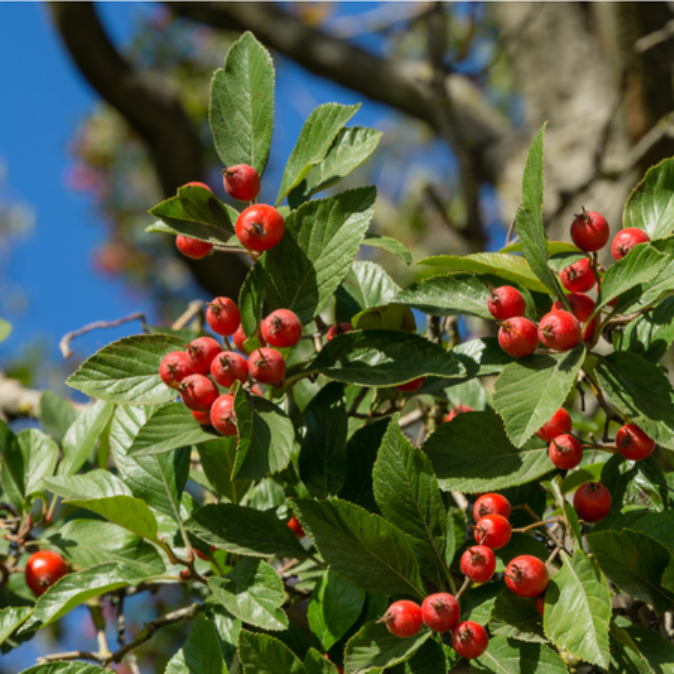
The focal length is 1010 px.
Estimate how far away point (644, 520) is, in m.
0.351
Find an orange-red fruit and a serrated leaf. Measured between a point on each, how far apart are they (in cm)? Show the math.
Orange-red fruit: pixel (526, 575), depth ≈ 33.8 cm
Serrated leaf: pixel (243, 105), depth ≈ 40.3 cm
Offset across the image ≈ 20.0 cm
Depth offset = 40.3 − 33.8 = 6.5 cm
Distance = √(offset across the image² + depth offset²) = √(20.0² + 6.5²) = 21.0 cm
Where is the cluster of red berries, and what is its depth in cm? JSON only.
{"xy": [228, 363], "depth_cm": 35.8}
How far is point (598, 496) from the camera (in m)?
0.355
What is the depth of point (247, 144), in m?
0.403
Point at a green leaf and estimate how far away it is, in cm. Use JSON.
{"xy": [382, 358], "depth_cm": 36.6}
